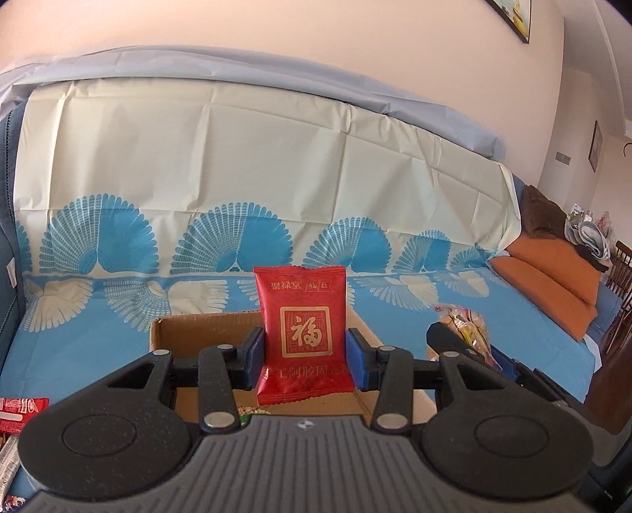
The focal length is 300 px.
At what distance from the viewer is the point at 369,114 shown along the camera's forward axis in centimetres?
66.3

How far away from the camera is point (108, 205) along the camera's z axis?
45.6 centimetres

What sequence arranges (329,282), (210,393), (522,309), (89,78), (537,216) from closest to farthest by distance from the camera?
1. (210,393)
2. (329,282)
3. (89,78)
4. (522,309)
5. (537,216)

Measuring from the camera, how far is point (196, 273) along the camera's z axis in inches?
23.10

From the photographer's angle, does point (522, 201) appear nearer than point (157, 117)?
No

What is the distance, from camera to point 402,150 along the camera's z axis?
0.729 m

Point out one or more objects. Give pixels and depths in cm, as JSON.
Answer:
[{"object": "red snack packet", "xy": [303, 334], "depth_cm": 14.7}, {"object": "open cardboard box", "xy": [190, 336], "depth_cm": 35.0}, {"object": "blue-and-cream fan-patterned cover", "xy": [99, 292], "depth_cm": 47.9}, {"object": "brown blanket", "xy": [541, 213], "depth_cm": 100.2}]

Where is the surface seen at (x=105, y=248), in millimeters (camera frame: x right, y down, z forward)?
(-395, -31, 474)

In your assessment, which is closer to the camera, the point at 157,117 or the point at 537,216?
the point at 157,117

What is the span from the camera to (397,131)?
2.326 feet

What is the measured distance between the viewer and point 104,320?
0.433 meters

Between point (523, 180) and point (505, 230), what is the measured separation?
0.474 metres

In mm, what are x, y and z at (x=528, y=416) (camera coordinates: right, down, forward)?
(55, 38, 50)

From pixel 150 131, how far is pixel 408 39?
81.8cm

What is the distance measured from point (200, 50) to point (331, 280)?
65.2 cm

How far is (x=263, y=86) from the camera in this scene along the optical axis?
1.755 ft

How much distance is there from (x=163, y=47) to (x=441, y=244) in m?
0.982

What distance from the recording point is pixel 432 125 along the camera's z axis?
30.70 inches
